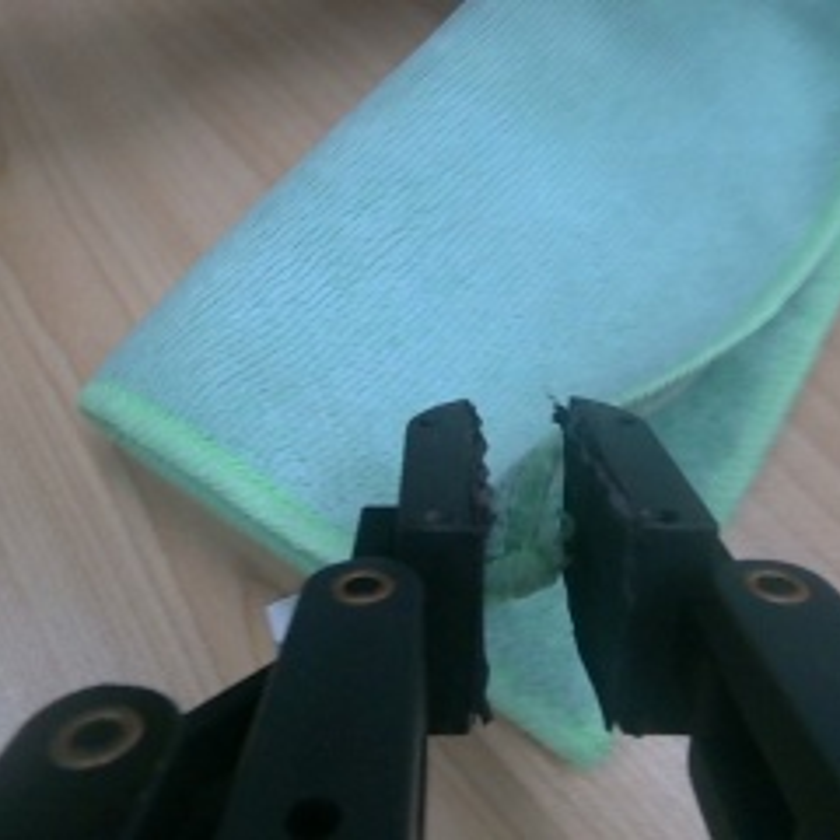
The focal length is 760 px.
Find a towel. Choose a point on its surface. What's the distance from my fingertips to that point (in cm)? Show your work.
Where the fingertips would meet: at (513, 463), depth ~ 11.2 cm
Towel: at (582, 218), depth ~ 18.5 cm
Ahead = object depth - fingertip depth = 18.5 - 11.2 = 7.3 cm
Right of the fingertips ~ 2.3 cm
Down from the fingertips ~ -5.5 cm
Total distance = sqrt(ahead**2 + right**2 + down**2) = sqrt(7.3**2 + 2.3**2 + (-5.5)**2) = 9.4 cm
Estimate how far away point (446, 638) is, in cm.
7.8
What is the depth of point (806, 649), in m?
0.062
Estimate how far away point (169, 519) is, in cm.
16.1
